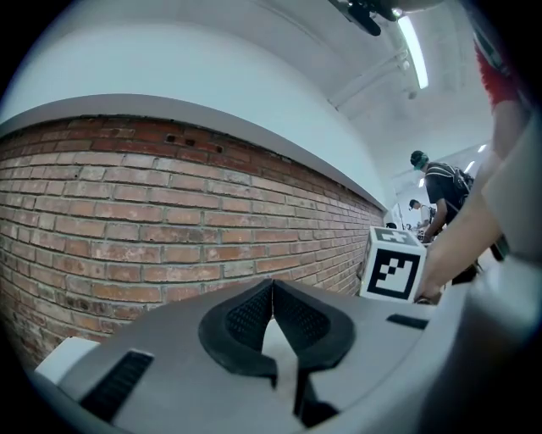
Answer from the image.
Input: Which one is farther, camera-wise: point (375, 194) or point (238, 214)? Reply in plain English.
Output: When point (375, 194) and point (238, 214) are compared by camera distance, the farther is point (375, 194).
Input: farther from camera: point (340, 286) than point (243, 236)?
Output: yes
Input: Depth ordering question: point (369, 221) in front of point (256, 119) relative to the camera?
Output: no
